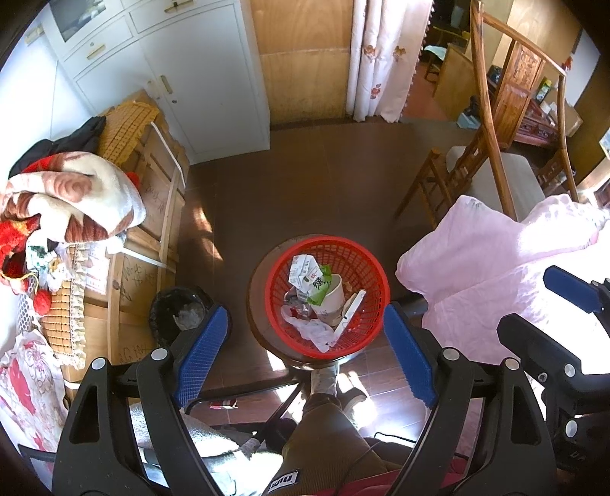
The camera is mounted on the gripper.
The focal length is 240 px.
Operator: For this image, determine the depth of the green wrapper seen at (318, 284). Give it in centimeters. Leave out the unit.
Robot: 39.5
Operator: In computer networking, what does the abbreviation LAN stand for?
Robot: Local area network
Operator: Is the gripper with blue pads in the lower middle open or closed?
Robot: Open
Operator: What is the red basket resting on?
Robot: A round brown stool
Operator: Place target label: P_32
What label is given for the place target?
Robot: P_32
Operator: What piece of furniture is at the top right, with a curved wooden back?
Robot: A wooden chair
